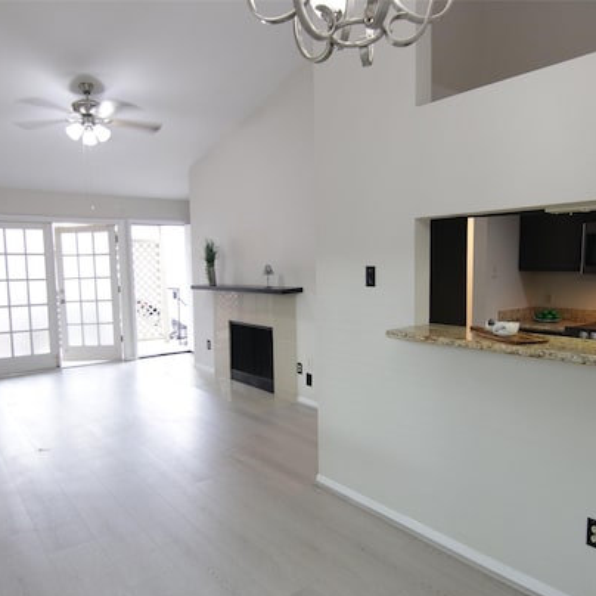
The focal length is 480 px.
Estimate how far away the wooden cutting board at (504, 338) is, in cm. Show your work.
Edges: (471, 331), (546, 342)
Real size ~ 32.0 cm
Size in the image = sqrt((546 - 471)**2 + (342 - 331)**2) = 76 px
Depth = focal length * real size / size in the image = 480 * 32.0 / 76 = 202.1 cm
